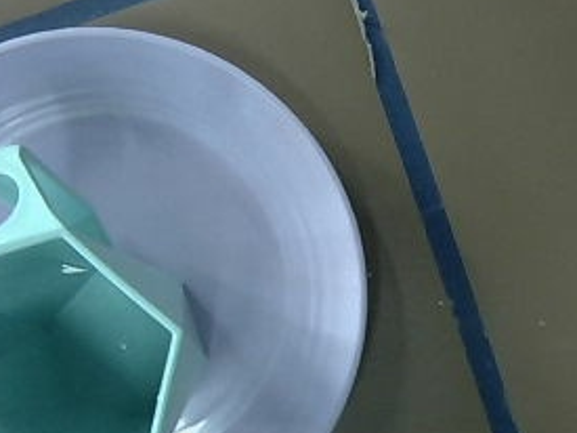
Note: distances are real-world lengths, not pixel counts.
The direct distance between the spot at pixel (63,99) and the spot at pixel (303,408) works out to fifteen centimetres.
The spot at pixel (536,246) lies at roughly thirty-seven centimetres from the camera.
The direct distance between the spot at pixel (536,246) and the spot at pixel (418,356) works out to six centimetres.
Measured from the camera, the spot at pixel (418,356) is thirty-seven centimetres away.
